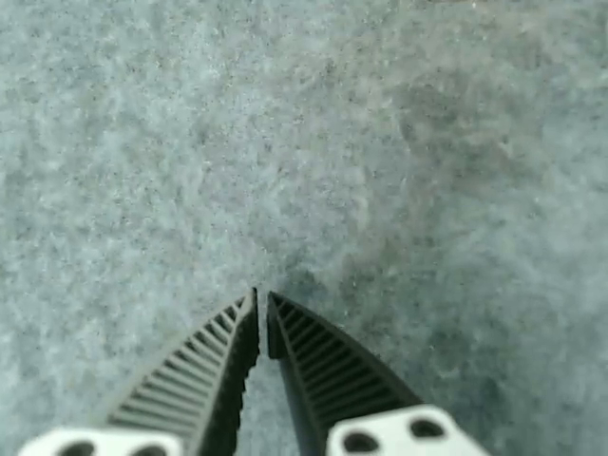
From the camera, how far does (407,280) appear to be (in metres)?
0.148

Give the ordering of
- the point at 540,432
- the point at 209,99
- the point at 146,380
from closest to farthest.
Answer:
the point at 146,380, the point at 540,432, the point at 209,99

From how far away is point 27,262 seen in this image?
15.3 cm

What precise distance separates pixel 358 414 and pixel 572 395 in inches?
3.73

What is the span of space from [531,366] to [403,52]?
0.387 feet

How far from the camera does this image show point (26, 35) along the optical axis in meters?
0.175

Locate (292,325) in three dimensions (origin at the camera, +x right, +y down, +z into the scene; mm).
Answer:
(-3, 25, 111)

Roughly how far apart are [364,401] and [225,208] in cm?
8.8

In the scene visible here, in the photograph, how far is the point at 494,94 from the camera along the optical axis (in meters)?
0.157

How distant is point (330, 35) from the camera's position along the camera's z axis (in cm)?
16.4

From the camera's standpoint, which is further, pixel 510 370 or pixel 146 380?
pixel 510 370

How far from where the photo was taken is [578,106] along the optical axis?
0.153 meters

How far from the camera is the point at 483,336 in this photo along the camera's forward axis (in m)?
0.141

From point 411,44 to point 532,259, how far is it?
0.089 m

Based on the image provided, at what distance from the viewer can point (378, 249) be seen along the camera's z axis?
0.493 ft

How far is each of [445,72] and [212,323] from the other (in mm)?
122

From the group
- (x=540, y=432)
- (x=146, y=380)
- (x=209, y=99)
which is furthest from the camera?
(x=209, y=99)

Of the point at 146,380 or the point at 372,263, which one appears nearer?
the point at 146,380

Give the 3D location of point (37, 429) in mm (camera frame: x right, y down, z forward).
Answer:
(-87, 66, 140)

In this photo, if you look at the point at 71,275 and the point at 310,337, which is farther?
the point at 71,275

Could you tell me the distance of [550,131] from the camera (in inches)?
6.04

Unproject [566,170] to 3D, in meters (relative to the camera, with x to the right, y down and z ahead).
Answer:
(0.092, -0.020, 0.150)

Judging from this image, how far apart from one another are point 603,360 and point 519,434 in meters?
0.036
